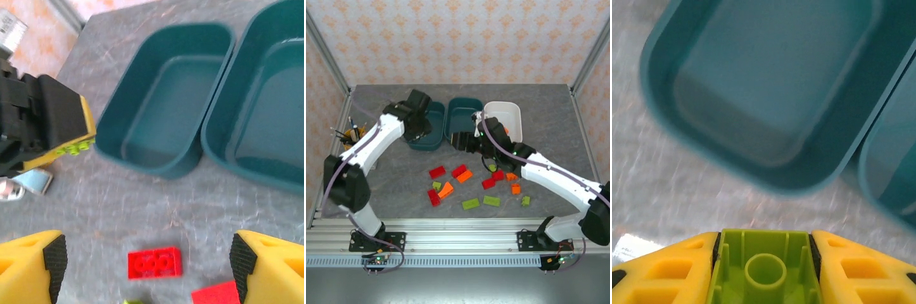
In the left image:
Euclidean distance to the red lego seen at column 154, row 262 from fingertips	0.231 m
